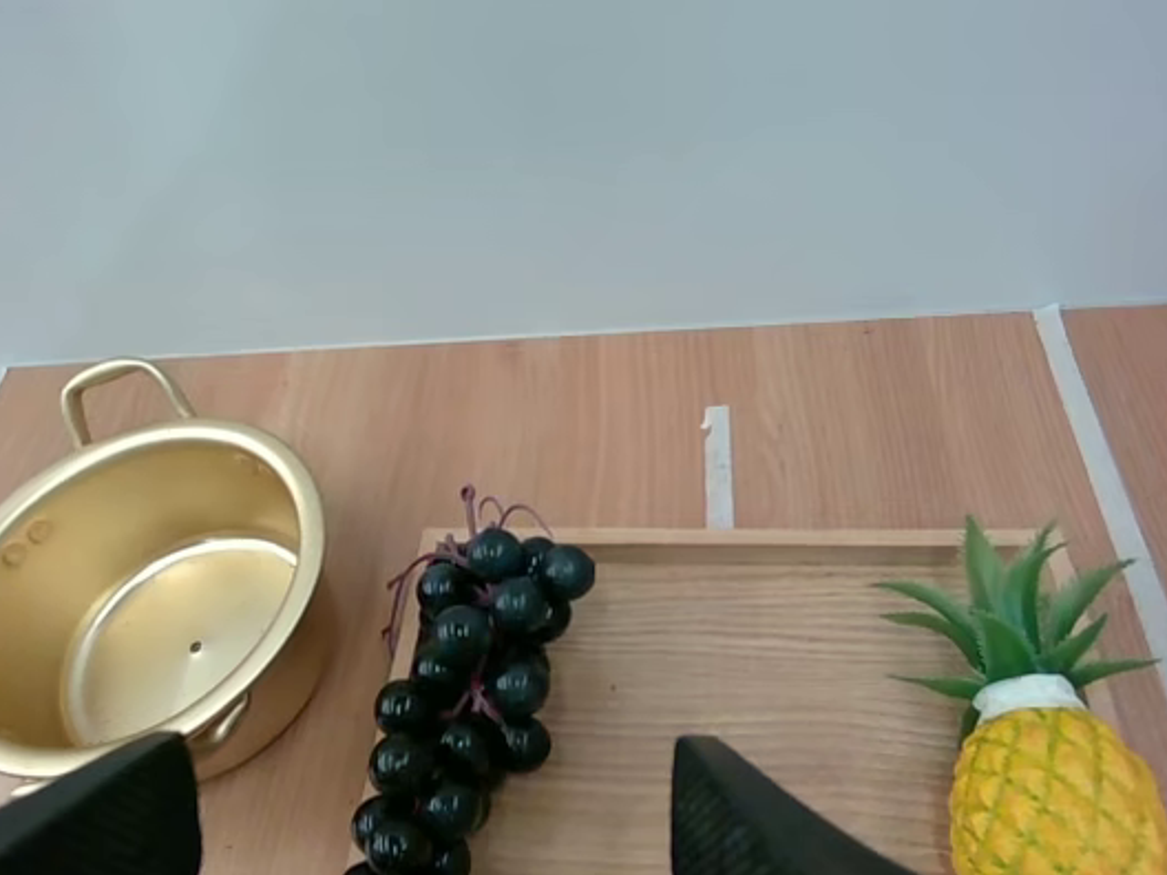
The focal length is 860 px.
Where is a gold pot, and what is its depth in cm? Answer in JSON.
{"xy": [113, 608], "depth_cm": 41.2}
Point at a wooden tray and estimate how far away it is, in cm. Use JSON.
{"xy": [748, 639], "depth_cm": 34.5}
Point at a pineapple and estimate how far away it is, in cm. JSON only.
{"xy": [1062, 834], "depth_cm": 23.4}
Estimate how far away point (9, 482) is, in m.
0.486
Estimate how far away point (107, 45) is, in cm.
36.5
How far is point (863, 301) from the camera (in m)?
0.437
